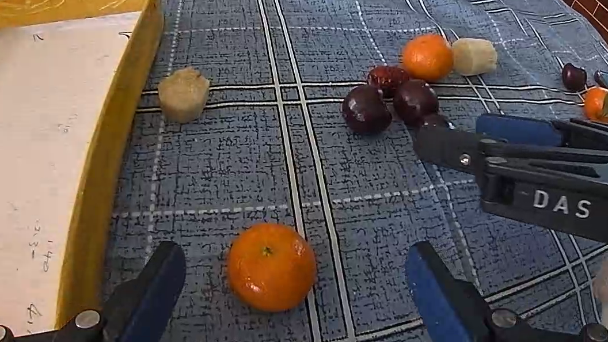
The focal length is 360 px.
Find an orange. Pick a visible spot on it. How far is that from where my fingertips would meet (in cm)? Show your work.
Where the fingertips would meet: at (295, 243), depth: about 13.1 cm
Orange: at (270, 263), depth: about 12.5 cm
Forward = object depth - fingertip depth = 12.5 - 13.1 = -0.6 cm
Right of the fingertips: about -0.9 cm
Down from the fingertips: about 0.6 cm
Distance = sqrt(forward^2 + right^2 + down^2) = sqrt((-0.6)^2 + (-0.9)^2 + 0.6^2) = 1.2 cm
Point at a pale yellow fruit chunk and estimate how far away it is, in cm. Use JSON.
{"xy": [183, 89], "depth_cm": 19.4}
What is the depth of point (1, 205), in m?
0.143
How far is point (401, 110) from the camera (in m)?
0.212
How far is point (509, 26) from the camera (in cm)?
31.4
